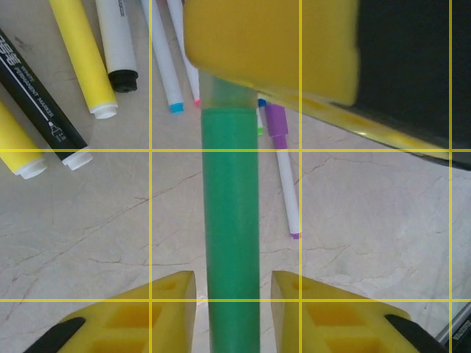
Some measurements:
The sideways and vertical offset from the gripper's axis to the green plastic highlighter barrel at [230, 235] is 0.1 cm to the left and 2.2 cm up.
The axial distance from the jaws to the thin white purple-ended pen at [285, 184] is 13.5 cm.
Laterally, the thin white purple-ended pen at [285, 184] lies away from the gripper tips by 4.3 cm to the right.
